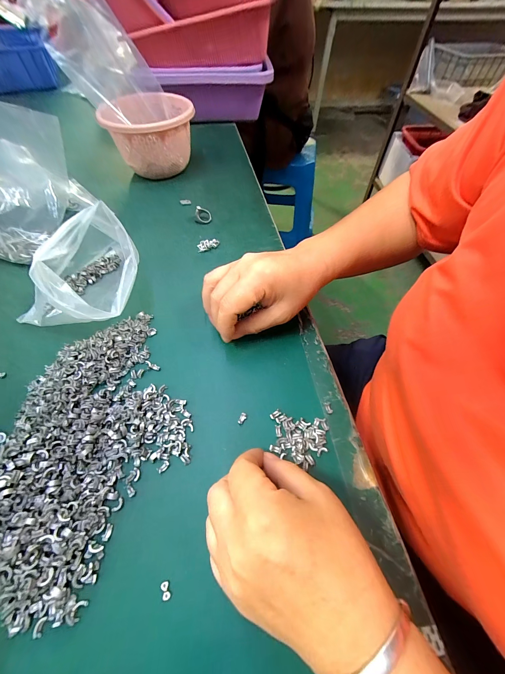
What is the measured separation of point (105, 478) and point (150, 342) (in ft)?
0.421

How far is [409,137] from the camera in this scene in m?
1.171

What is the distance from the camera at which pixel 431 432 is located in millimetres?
172

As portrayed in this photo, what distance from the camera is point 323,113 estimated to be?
1967mm

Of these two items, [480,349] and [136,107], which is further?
[136,107]

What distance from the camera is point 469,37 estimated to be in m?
1.441

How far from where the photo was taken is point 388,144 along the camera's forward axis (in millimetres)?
1292

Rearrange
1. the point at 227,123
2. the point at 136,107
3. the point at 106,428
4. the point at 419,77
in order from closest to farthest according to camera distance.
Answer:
the point at 106,428 < the point at 136,107 < the point at 227,123 < the point at 419,77

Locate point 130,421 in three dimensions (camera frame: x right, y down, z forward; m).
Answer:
(-0.106, 0.073, 0.229)

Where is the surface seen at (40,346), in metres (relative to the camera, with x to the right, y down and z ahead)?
(-0.224, 0.010, 0.278)

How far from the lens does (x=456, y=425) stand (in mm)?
159

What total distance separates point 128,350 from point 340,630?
25.5 cm

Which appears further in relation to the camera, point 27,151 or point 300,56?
point 300,56

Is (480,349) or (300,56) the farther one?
(300,56)

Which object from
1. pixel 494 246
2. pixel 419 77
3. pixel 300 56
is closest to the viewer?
pixel 494 246

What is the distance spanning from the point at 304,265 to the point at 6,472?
289 millimetres

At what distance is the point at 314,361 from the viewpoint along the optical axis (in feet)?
0.870

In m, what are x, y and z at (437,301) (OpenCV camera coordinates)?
(0.129, -0.025, 0.183)

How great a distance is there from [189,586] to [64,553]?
88 mm

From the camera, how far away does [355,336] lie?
1.164 m

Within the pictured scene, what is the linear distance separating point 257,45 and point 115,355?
2.236ft

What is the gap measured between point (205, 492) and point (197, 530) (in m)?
0.024

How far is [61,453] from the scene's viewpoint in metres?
0.209
